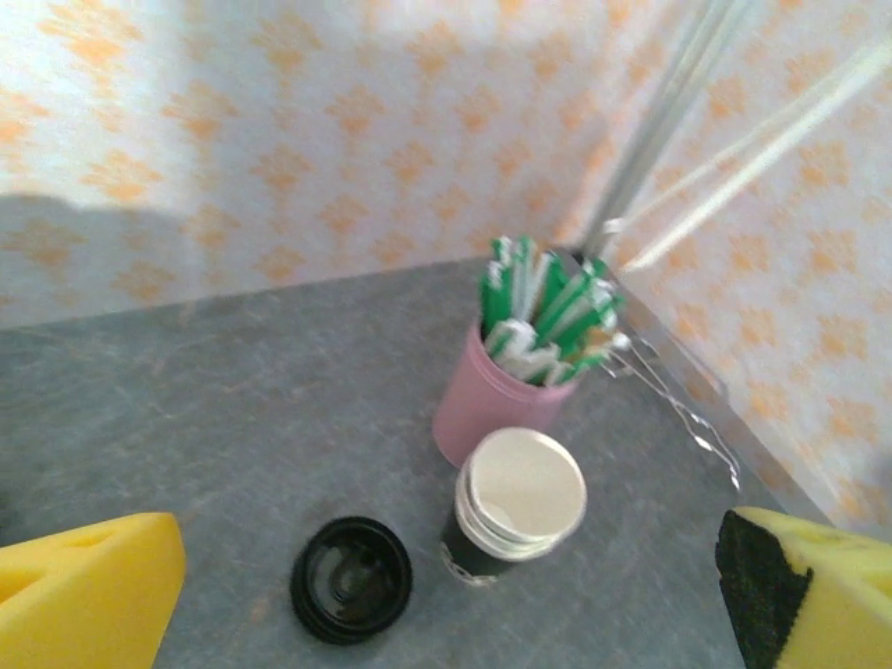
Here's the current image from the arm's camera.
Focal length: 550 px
Input: Looking at the image, is the pink straw cup situated on the gripper's left or right? Answer in JSON.
Output: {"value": "right"}
Input: Tell me whether the jaws would still fall short of the lid at column 351, row 574 once pushed 10 cm along their axis. Answer in JSON.
Output: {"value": true}
Input: In the wrist cam view, is the lid at column 351, row 574 up or down from where the gripper points, and by how much (centimetres)? No need to be exact. Answer in JSON. Use signs: + is down.
Output: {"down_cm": 29}
Input: What side-to-side motion aligns the claw with the lid at column 351, row 574 (centimetres)? No need to be exact. Answer in JSON. Count left as positive.
Output: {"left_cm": 7}
Input: Would the gripper still be short of the pink straw cup after advancing 60 cm in the direction it points? Answer in JSON.
Output: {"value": false}
